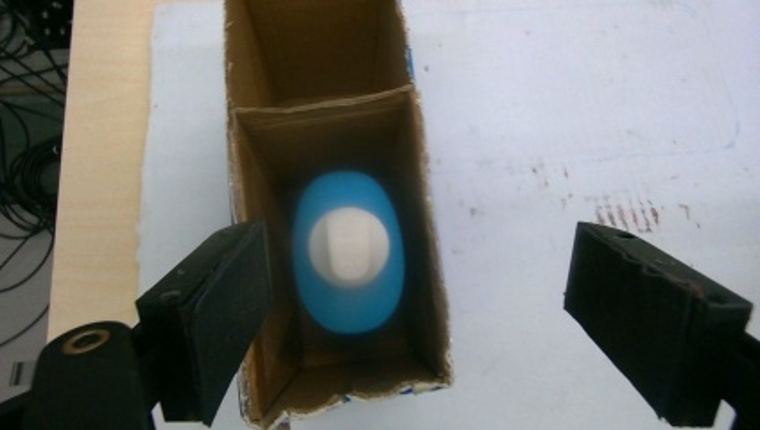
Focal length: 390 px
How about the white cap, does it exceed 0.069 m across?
No

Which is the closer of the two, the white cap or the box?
white cap

